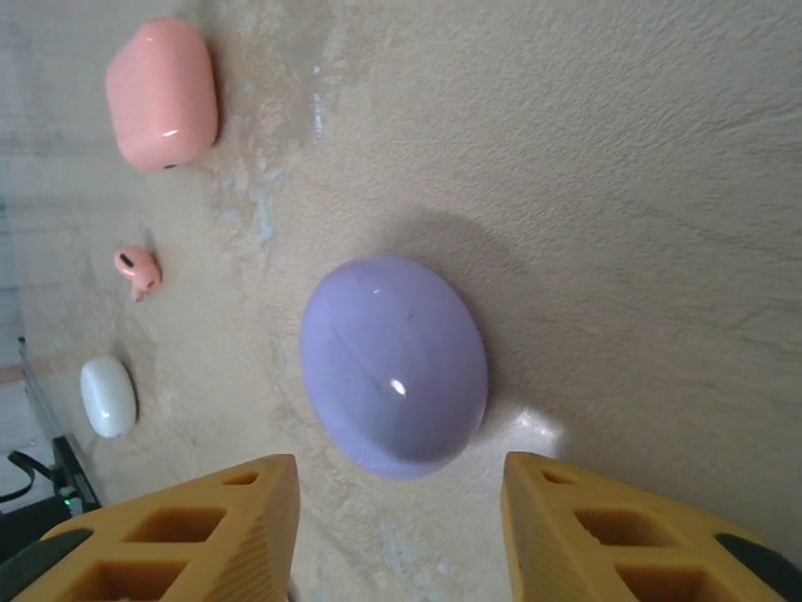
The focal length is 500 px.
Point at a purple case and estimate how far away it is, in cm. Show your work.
Pixel: (392, 366)
Edge pixels: (370, 258), (418, 475)
Apparent span = √((418 − 370)² + (475 − 258)²) = 222 px
Real span ≈ 4.6 cm
Depth = focal length × real span ÷ apparent span = 500 × 4.6 ÷ 222 = 10.4 cm
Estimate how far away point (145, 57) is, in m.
0.156
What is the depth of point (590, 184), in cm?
8.3
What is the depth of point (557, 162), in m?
0.087
